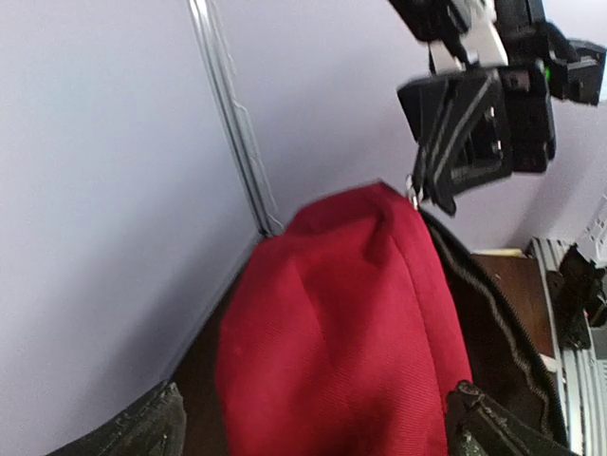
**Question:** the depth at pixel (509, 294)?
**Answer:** About 55.6 centimeters.

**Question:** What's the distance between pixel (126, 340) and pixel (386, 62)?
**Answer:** Roughly 71.7 centimeters.

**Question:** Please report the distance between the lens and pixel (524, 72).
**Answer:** Pixel (524, 72) sits about 13.9 centimeters away.

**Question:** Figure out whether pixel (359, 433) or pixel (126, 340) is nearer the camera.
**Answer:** Pixel (359, 433), it seems.

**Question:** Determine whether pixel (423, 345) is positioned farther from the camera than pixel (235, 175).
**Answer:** No.

